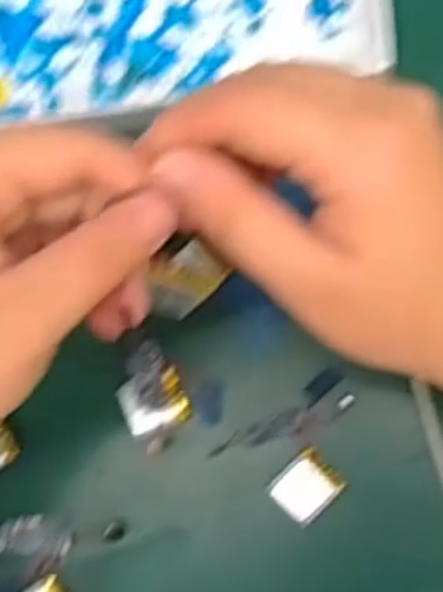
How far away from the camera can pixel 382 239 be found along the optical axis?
9.70 inches

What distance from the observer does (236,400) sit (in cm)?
36.7

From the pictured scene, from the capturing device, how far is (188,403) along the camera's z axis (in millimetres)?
359

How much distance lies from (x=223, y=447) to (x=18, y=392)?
4.80 inches

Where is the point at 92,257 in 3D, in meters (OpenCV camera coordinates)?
(-0.035, -0.010, 0.253)

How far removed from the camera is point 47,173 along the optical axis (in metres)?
0.26

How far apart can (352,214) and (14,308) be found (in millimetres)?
95

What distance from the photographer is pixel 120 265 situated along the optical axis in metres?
0.26

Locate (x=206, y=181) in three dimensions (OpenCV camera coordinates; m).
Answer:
(-0.004, -0.031, 0.254)

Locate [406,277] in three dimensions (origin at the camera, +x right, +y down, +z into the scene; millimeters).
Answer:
(52, -5, 251)

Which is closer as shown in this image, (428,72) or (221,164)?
(221,164)

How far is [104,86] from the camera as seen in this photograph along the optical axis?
0.39 metres

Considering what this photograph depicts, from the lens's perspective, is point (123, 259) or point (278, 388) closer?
point (123, 259)

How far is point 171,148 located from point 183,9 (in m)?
0.15

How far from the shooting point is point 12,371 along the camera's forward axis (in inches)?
10.04

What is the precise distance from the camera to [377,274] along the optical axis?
25.0 cm

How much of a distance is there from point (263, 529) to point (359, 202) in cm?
17.8

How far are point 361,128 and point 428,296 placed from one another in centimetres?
5.1

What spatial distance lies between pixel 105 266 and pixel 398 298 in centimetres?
8.2

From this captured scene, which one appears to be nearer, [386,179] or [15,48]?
[386,179]

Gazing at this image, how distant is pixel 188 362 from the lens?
1.221 feet
